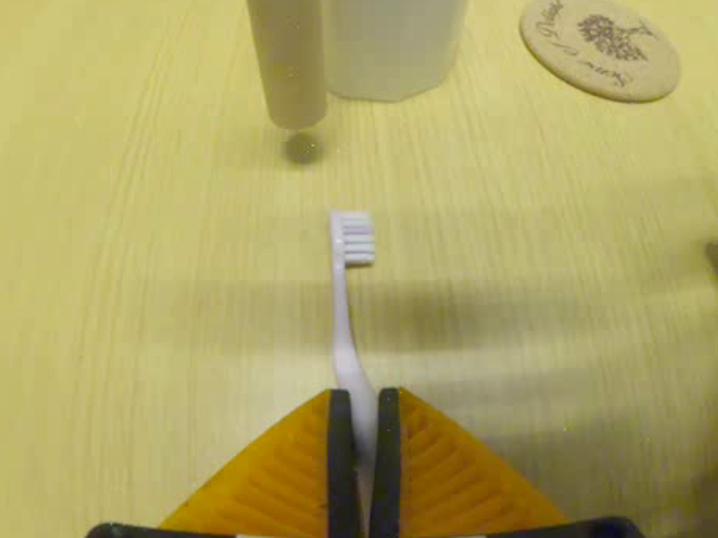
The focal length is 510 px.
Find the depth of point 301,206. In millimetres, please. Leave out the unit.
203
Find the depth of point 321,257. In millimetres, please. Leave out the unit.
194
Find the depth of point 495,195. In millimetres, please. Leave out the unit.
204
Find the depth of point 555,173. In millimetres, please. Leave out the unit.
208
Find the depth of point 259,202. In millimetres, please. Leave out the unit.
204
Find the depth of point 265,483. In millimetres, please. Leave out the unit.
104
